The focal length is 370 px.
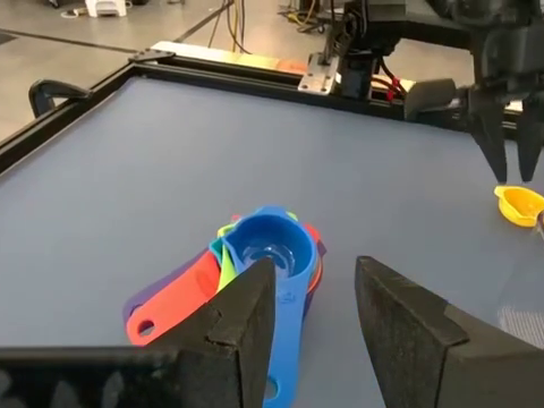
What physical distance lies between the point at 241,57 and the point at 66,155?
409mm

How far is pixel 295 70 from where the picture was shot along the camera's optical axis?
687 mm

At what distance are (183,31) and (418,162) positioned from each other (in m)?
3.895

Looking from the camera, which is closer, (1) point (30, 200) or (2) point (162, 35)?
(1) point (30, 200)

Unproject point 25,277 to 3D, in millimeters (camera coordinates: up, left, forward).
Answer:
(-61, 205, 309)

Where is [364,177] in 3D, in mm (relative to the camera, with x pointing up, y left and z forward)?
(34, -119, 468)

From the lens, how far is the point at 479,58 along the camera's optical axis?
0.327 metres

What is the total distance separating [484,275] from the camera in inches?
13.80

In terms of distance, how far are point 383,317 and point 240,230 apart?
192 millimetres

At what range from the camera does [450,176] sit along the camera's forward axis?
48.5 cm

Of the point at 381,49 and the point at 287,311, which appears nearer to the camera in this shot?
the point at 287,311

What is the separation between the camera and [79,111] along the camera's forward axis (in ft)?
1.756

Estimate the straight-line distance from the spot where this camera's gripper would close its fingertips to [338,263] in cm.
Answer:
23.7

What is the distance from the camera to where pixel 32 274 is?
0.311 m

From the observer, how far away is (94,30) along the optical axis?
144.97 inches

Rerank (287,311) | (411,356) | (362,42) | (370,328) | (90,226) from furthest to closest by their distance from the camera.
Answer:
(362,42) > (90,226) > (287,311) > (370,328) > (411,356)

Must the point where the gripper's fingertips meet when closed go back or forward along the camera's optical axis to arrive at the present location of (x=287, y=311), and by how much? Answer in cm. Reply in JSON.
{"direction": "forward", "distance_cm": 11.5}

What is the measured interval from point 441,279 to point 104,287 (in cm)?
30.3

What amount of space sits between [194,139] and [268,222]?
0.897 ft

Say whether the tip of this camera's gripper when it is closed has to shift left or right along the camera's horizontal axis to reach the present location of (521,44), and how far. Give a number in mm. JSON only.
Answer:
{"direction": "right", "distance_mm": 182}

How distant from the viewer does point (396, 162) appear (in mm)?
503

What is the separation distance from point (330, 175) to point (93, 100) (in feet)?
1.218

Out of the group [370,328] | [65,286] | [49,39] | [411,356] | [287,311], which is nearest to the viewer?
[411,356]

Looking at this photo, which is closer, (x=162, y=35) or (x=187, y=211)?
(x=187, y=211)

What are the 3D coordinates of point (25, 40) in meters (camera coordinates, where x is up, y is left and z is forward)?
(1.461, 2.198, 3.326)

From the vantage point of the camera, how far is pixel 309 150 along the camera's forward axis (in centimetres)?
51.0

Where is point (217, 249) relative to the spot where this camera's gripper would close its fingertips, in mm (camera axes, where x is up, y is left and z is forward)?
(-12, 51, 146)
